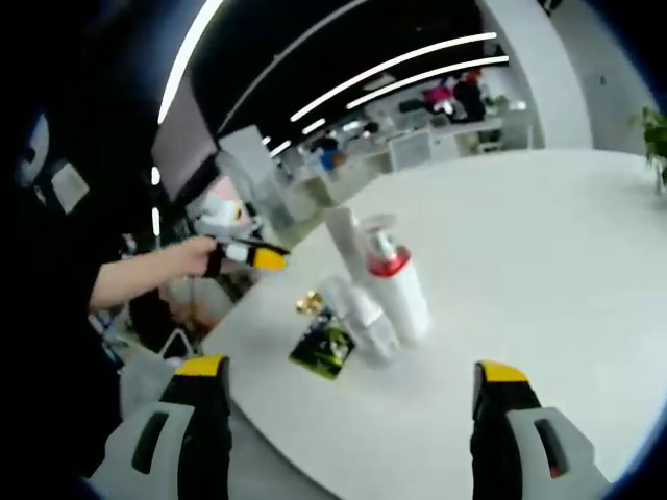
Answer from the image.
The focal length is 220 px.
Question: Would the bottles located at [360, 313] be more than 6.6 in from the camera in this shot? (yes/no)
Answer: yes

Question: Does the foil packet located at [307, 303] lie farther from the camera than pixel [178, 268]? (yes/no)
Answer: yes

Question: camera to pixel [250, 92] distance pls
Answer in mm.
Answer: I'd estimate 2656 mm.

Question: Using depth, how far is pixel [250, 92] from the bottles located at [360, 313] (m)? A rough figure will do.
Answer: roughly 4.14 m

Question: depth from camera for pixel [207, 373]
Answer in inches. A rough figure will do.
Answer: I'd say 3 in.

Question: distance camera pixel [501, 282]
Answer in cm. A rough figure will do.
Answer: Pixel [501, 282] sits about 26 cm away.

